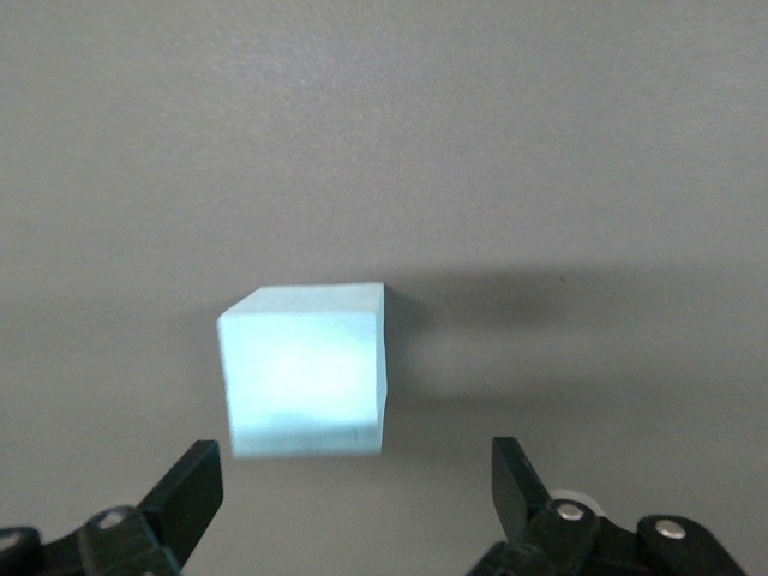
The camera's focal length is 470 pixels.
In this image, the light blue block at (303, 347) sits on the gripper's left.
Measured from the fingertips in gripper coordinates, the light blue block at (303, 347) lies 0.8 inches left, 1.6 inches up and 0.5 inches forward.
